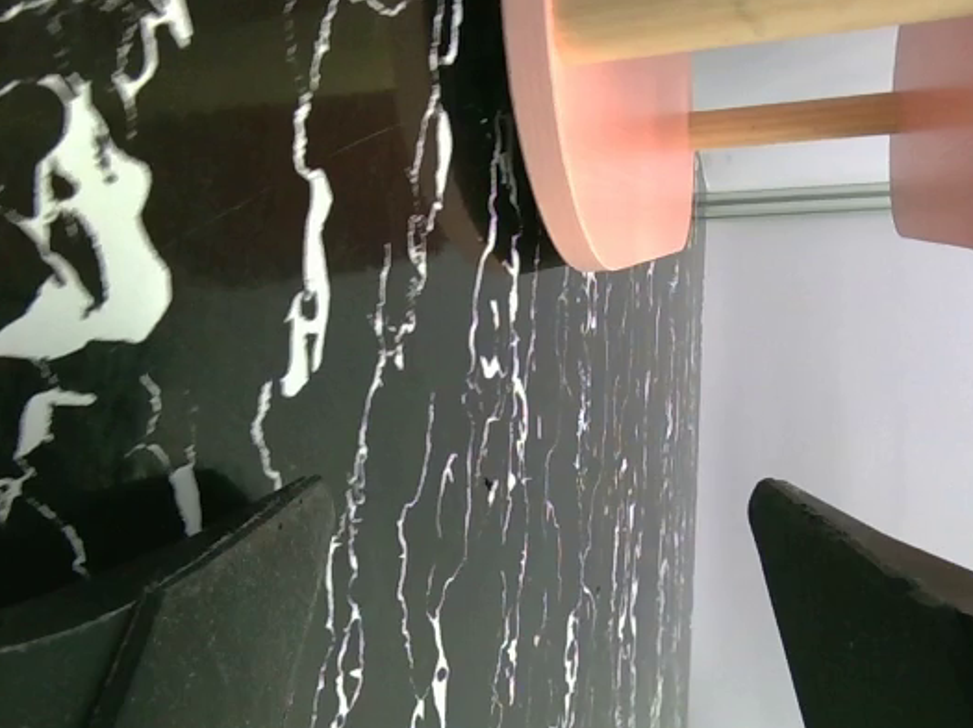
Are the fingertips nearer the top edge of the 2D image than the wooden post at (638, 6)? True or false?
False.

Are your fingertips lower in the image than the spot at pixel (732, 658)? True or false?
False.

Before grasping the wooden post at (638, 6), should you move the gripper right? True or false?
True.

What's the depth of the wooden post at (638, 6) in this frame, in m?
0.227 m.

